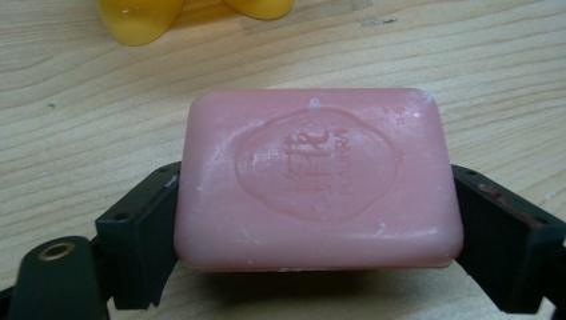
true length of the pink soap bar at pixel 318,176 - 7.1 cm
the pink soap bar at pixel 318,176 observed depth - 7.4 cm
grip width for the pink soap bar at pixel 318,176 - 4.7 cm
